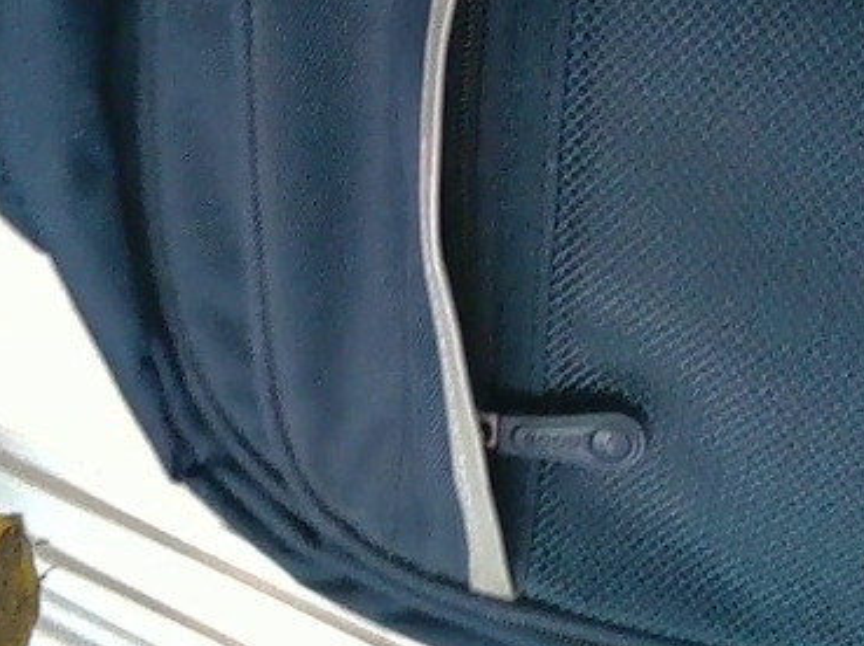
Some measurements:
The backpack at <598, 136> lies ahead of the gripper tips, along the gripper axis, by 7.7 cm.
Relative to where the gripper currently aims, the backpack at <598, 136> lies 1.8 cm right and 1.8 cm up.
